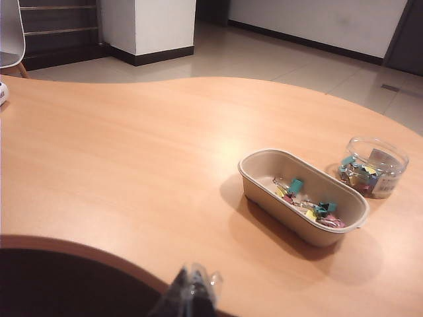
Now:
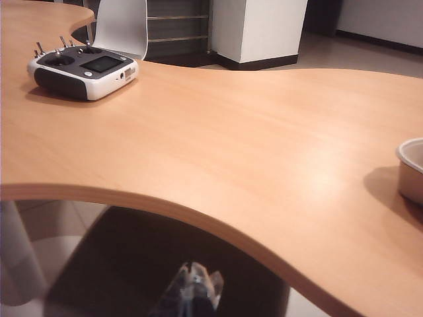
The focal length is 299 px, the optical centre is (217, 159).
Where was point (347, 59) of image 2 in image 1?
[239, 50]
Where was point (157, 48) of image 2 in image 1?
[39, 41]
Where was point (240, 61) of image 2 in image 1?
[136, 53]
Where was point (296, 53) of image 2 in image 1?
[191, 44]
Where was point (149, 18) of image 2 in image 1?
[25, 8]
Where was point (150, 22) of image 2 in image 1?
[27, 13]
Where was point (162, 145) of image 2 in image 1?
[39, 179]
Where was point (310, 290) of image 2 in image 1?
hidden
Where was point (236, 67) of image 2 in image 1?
[132, 59]
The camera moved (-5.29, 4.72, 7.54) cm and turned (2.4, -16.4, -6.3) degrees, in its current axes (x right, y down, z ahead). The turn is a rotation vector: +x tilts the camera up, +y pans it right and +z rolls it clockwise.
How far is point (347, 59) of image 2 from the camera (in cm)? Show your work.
Match in image 1: (239, 50)
Lens distortion: small
Corrected for the turn = (239, 50) rotated by (-2.4, 16.4, 6.3) degrees = (341, 65)
Disparity in x = 341 - 347 = -6 px, too small to triangulate
Depth by eye: about 426.3 cm
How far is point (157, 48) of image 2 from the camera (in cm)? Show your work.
Match in image 1: (39, 41)
Lens distortion: small
Corrected for the turn = (39, 41) rotated by (-2.4, 16.4, 6.3) degrees = (153, 55)
Disparity in y = 55 - 48 = 7 px, too small to triangulate
Depth by eye: about 327.4 cm
